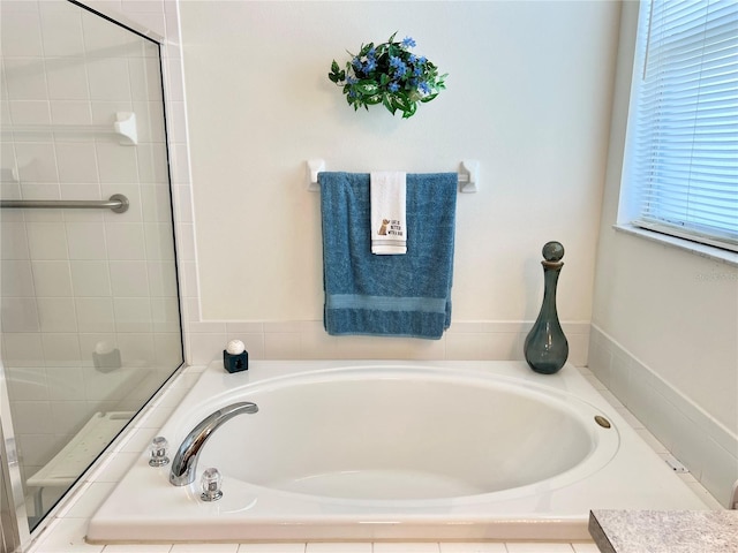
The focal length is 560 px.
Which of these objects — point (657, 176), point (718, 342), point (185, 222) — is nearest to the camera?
point (718, 342)

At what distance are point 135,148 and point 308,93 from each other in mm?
598

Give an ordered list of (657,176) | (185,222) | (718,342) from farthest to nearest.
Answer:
(185,222), (657,176), (718,342)

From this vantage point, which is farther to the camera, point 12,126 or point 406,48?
point 406,48

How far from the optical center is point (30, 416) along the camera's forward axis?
4.43ft

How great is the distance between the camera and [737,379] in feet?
4.09

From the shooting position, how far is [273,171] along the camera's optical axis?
1.96 metres

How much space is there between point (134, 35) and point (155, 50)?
0.36 ft

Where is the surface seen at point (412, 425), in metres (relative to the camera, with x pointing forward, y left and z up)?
(1.97, -0.15, -0.52)

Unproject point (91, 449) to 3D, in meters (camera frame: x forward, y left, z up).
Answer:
(1.51, 0.75, -0.47)

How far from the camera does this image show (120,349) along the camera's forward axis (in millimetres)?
1832

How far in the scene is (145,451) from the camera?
1.46 meters

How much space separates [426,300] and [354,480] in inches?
26.4

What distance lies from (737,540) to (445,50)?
1605 mm

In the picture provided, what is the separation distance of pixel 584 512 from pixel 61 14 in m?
1.83

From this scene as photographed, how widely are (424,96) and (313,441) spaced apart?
1236mm

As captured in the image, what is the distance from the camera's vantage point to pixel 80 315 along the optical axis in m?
1.78

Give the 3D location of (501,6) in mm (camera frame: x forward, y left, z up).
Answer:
(1850, -436, 893)

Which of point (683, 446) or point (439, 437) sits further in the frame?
point (439, 437)

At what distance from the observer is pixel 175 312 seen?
206cm

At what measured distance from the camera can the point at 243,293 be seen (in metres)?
2.06

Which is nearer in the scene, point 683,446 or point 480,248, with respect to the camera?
point 683,446

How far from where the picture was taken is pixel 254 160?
6.40 feet
